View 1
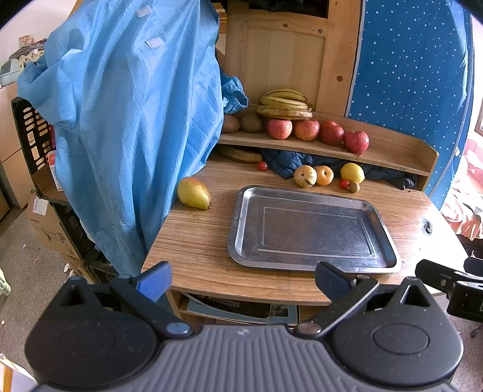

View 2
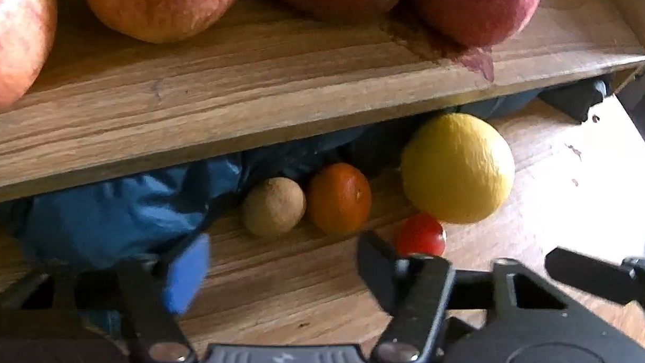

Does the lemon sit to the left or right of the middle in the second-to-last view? right
